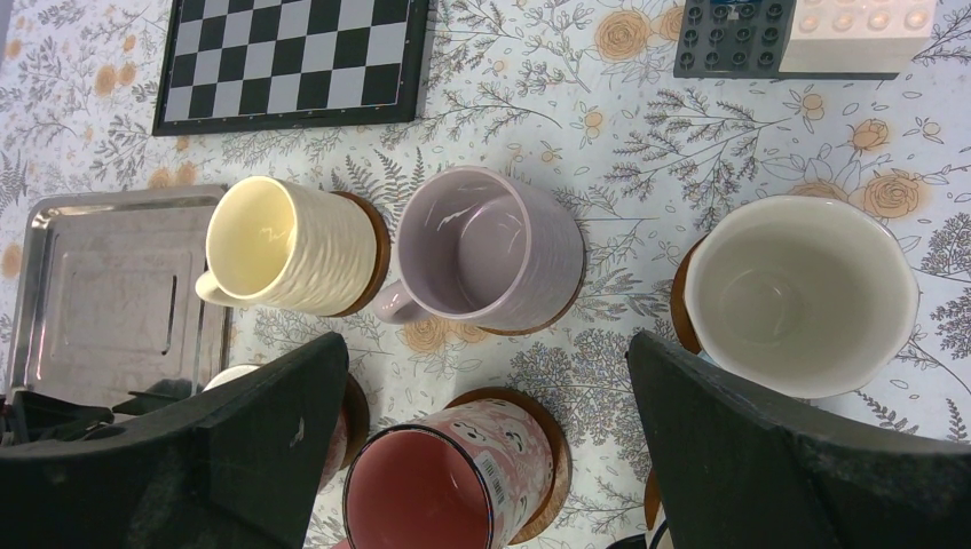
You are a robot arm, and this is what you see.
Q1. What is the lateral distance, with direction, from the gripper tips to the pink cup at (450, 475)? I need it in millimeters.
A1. left: 24

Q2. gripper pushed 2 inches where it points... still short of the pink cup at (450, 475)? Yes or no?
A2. No

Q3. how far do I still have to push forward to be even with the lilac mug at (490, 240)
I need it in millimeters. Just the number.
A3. 186

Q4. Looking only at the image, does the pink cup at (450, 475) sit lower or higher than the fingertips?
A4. Lower

